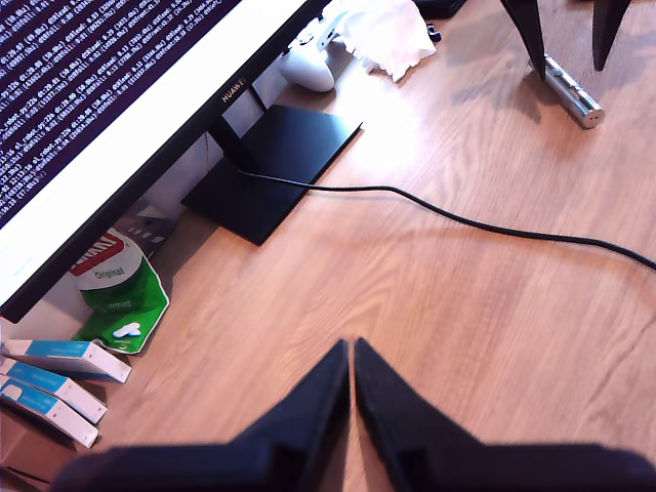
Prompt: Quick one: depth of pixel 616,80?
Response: ~387 mm.

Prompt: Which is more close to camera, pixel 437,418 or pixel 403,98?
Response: Pixel 437,418.

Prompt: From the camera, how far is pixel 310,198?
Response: ~489 mm.

